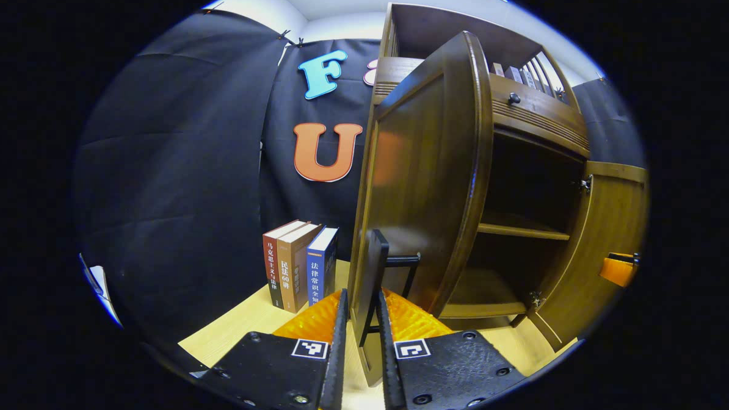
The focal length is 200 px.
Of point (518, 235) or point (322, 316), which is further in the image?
point (518, 235)

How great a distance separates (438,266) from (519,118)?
0.36 m

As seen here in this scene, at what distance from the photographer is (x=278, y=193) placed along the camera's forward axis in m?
0.84

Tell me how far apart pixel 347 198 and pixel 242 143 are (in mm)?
518

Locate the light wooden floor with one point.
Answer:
[234, 331]

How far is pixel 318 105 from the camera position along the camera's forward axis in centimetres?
76.9

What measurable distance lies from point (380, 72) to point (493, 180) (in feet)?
1.85

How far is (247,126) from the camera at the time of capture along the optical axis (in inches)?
24.98

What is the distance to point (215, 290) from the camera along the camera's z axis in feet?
1.83

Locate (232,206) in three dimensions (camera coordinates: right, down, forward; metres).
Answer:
(-0.517, 0.007, 0.644)

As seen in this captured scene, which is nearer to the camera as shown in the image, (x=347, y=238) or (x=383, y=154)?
(x=383, y=154)

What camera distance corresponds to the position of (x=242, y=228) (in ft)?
2.26

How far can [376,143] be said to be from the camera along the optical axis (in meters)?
0.31

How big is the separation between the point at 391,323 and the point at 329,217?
77.7 centimetres

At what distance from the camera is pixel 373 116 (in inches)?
12.07

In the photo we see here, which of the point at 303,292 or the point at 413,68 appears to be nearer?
the point at 413,68

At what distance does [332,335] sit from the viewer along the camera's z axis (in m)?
0.07

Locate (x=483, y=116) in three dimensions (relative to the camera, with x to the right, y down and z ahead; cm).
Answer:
(7.0, -5.9, 8.8)
